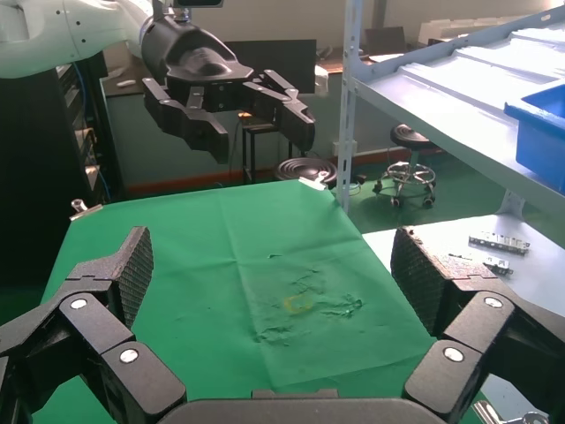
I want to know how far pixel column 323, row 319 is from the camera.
57.9 centimetres

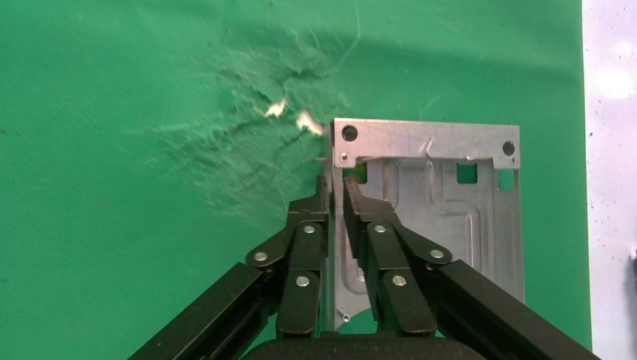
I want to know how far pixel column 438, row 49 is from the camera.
20.5 centimetres

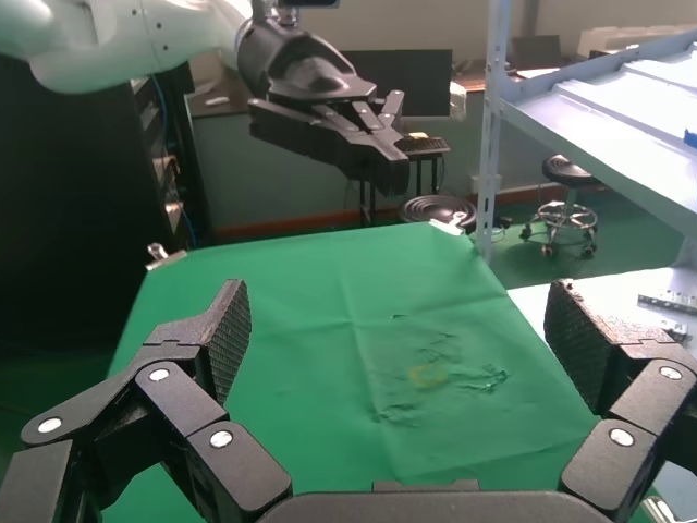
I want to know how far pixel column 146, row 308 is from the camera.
73.6 centimetres

